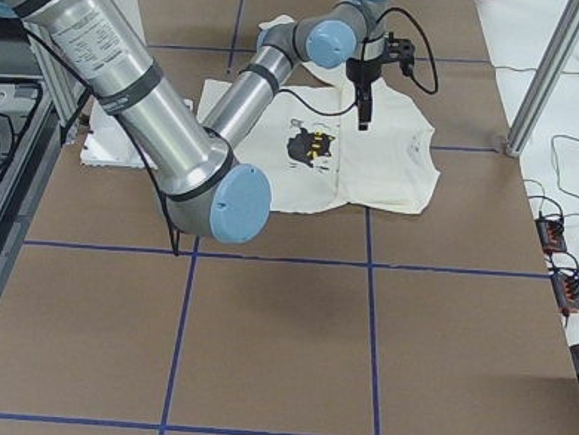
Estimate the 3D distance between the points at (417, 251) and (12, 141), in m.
1.984
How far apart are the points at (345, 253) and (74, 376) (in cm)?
63.7
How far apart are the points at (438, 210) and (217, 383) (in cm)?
68.7
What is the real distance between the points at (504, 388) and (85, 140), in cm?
117.3
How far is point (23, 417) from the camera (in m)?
1.034
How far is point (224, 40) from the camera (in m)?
1.741
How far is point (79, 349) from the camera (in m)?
1.117
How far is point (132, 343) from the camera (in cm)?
112.1
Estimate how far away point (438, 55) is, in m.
1.697
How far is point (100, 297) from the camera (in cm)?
118.6
